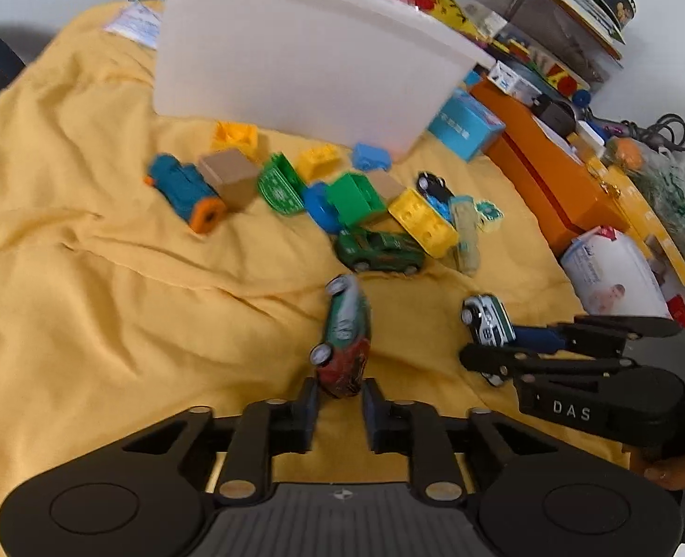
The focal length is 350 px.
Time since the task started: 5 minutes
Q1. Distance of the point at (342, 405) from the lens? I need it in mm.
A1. 162

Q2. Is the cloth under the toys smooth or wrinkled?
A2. Wrinkled

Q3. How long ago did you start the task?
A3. 5 minutes ago

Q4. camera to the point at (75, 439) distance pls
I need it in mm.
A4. 98

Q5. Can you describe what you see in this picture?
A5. Toy cars and colourful plastic bricks lie on a yellow cloth in front of a white bin, with black gripper jaws around one car and another black gripper at the right.

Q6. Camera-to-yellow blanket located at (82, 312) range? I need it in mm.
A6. 128

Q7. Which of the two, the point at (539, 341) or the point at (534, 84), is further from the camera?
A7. point at (534, 84)

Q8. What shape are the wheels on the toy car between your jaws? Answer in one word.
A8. Round

